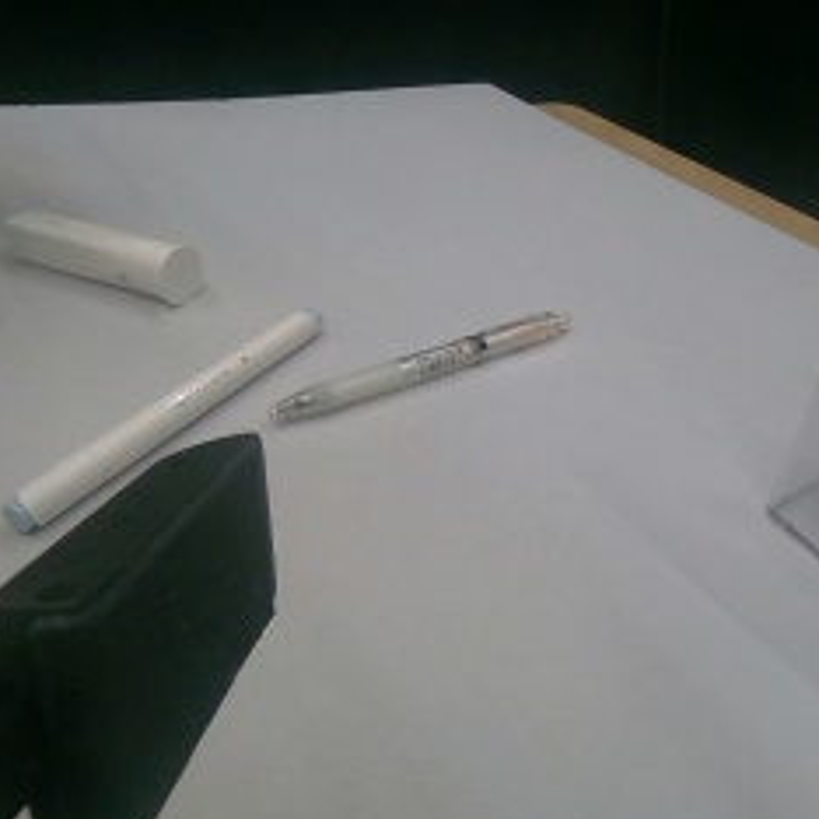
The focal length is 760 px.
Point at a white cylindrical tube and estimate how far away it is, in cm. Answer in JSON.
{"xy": [152, 267], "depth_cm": 32.5}
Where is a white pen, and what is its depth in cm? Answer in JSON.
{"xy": [64, 484], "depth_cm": 23.2}
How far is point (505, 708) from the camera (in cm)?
20.2
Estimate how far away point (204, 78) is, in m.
1.00
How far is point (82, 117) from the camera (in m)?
0.51
